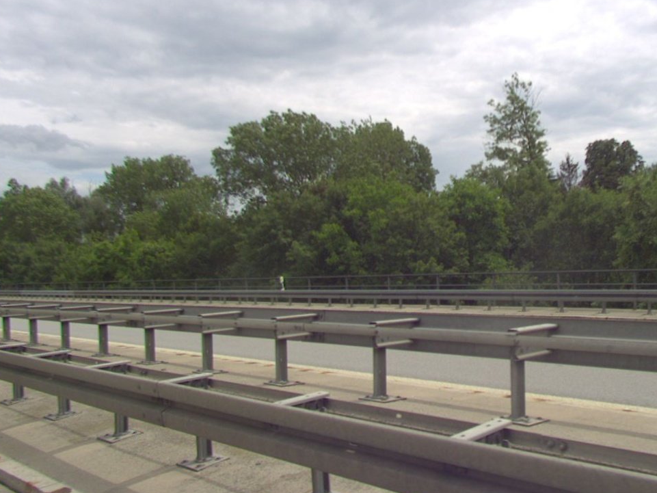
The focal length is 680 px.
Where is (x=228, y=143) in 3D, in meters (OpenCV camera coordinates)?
(-9.06, -9.32, 66.47)

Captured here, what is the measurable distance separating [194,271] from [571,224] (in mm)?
38510

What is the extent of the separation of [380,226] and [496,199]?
8.86 meters

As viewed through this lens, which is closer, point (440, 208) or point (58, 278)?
point (440, 208)

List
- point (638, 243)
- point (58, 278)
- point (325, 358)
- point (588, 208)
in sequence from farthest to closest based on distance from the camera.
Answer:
1. point (58, 278)
2. point (588, 208)
3. point (638, 243)
4. point (325, 358)

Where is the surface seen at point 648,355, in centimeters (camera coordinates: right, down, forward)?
(196, 65, 393)

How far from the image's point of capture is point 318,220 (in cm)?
5180

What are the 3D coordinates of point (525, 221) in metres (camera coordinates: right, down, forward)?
(14.39, -1.81, 48.57)

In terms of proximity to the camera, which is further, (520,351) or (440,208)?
(440,208)

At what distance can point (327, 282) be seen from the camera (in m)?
48.1

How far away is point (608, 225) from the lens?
38.2 m

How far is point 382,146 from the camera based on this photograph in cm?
7448

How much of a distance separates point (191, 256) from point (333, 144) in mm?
17772

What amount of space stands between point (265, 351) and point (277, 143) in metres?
53.0

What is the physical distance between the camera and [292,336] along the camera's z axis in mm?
6714

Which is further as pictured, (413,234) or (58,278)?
(58,278)

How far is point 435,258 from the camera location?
138 feet

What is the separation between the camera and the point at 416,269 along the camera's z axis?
42.3 metres

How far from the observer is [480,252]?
45198 mm

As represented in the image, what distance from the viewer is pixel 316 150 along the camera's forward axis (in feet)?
213

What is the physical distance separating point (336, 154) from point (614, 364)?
5868cm

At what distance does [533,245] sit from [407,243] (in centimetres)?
874

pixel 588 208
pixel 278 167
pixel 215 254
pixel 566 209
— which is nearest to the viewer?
pixel 588 208
